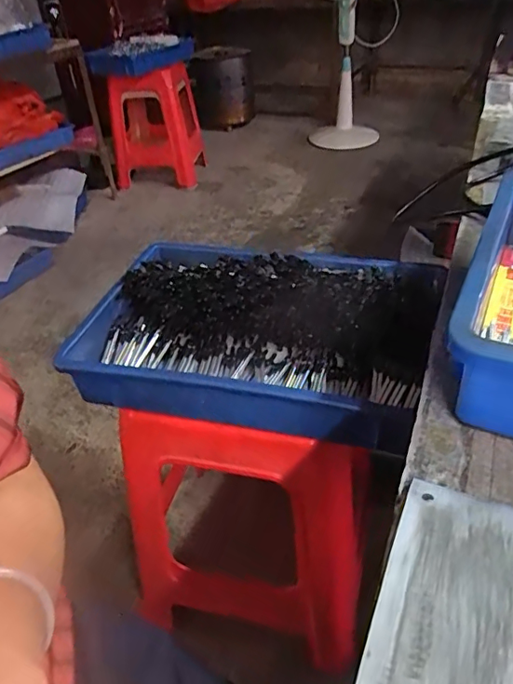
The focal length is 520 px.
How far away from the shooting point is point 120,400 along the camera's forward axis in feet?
1.954

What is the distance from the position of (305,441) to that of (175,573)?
1.158 feet

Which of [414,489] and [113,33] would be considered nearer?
[414,489]

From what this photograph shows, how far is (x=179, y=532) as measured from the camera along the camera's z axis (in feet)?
3.242

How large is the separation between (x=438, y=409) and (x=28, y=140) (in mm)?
1974

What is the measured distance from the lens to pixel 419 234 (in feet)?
5.388

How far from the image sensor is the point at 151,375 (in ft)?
1.805

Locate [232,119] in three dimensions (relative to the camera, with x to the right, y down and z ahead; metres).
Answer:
(-0.117, -1.073, 2.502)

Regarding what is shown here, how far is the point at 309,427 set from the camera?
54.0cm

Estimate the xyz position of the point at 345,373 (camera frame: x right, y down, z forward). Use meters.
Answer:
(0.105, 0.037, 0.607)

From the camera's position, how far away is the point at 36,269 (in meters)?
1.743

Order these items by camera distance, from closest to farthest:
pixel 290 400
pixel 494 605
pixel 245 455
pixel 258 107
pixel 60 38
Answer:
pixel 494 605 < pixel 290 400 < pixel 245 455 < pixel 60 38 < pixel 258 107

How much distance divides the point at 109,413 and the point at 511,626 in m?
1.108

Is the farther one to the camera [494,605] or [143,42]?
[143,42]

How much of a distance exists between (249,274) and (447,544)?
16.81 inches

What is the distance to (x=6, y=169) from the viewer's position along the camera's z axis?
1.905 m

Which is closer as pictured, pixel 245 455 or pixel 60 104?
pixel 245 455

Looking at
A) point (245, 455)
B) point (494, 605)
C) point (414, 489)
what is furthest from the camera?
point (245, 455)

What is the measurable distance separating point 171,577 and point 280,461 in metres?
0.320

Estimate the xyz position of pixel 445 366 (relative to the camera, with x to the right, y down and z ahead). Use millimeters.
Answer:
(139, 18, 380)

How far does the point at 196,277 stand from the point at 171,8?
2.271 meters

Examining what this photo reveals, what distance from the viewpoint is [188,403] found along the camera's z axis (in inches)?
22.35

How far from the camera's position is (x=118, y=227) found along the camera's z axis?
2118mm
